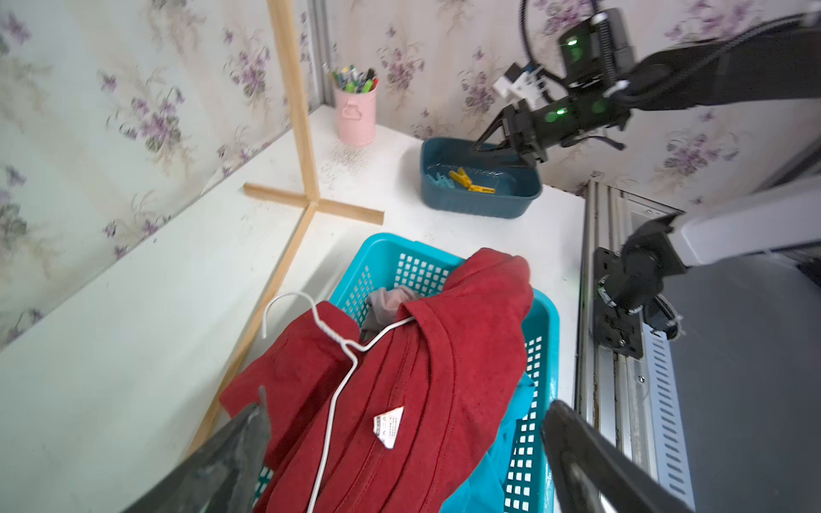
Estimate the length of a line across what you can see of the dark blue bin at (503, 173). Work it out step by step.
Real size ≈ 25.0 cm
Edge pixels: (421, 170), (542, 186)
Size in the image = √((542 - 421)² + (186 - 170)²) = 122 px
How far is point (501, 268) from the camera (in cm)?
33.3
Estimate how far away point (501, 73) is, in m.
0.64
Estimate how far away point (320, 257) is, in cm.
49.5
